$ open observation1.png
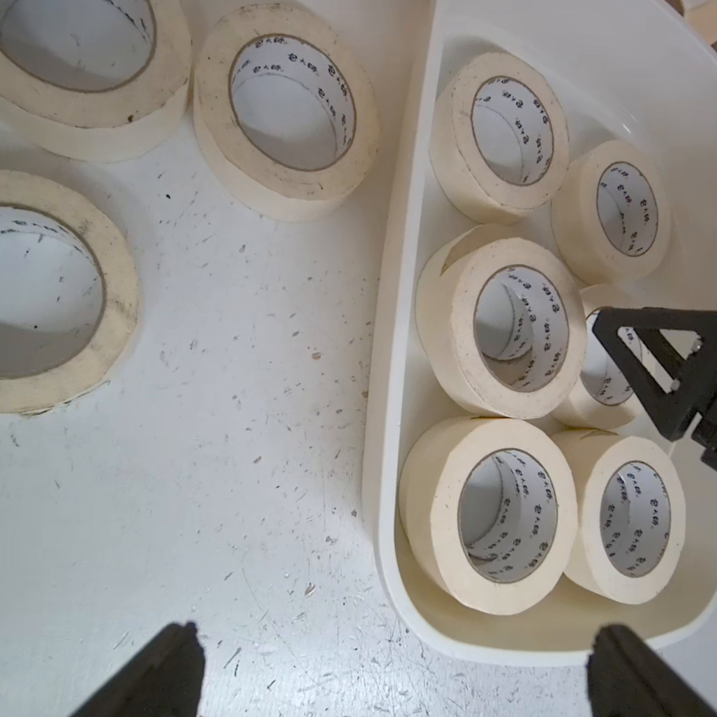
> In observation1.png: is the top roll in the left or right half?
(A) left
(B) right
B
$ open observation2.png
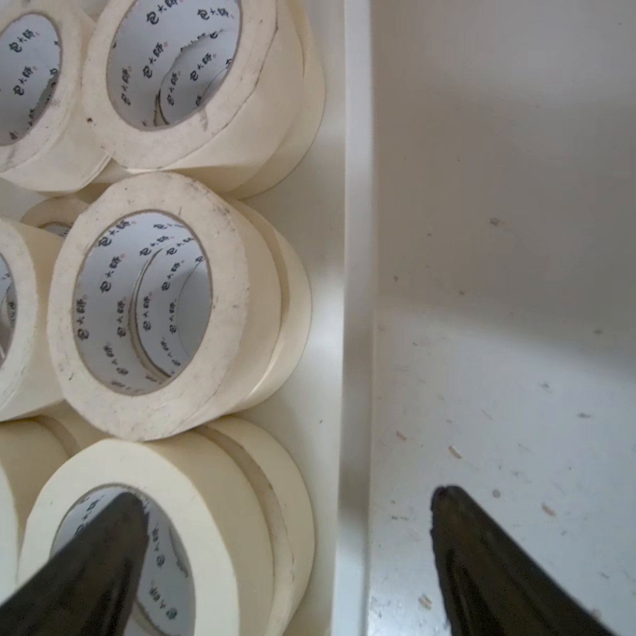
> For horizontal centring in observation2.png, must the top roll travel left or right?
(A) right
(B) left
A
